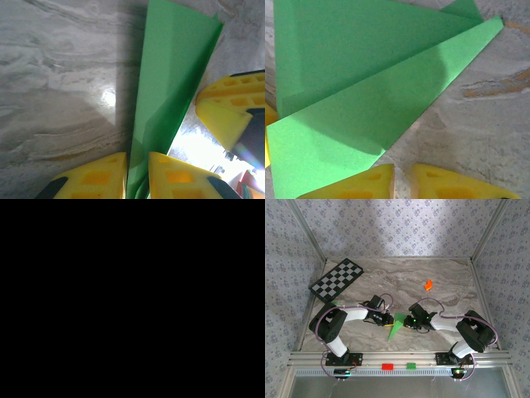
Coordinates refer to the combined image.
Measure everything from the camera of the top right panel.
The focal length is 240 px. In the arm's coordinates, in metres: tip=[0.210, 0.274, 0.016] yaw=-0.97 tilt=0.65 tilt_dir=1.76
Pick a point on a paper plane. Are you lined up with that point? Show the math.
Paper plane: at (358, 58)
Where the gripper would land if it went straight down: (407, 172)
Error right in the picture ≈ -0.018 m
Error up in the picture ≈ 0.044 m
Picture right, in the arm's axes = (cos(yaw), sin(yaw)) = (cos(-0.97), sin(-0.97)) = (0.565, -0.825)
Picture up, in the arm's axes = (-sin(yaw), cos(yaw)) = (0.825, 0.565)
Move = error right * picture right + error up * picture up = -0.018 * (0.565, -0.825) + 0.044 * (0.825, 0.565) = (0.026, 0.040) m
Target = tip + move = (0.210, 0.274) + (0.026, 0.040) = (0.236, 0.314) m
Length of the move = sqrt(0.026^2 + 0.040^2) = 0.048 m
Lined up (within 0.02 m)? 0.048 >= 0.02, so no
